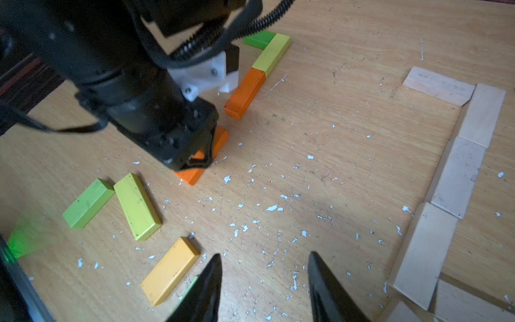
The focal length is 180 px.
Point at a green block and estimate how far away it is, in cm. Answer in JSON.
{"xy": [94, 198], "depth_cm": 25.0}
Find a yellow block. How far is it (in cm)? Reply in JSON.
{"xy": [158, 284], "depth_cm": 19.5}
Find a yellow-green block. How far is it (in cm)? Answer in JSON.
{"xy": [142, 216], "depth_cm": 23.0}
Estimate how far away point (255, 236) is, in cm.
21.3
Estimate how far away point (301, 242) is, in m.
0.204
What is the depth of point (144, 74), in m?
0.122
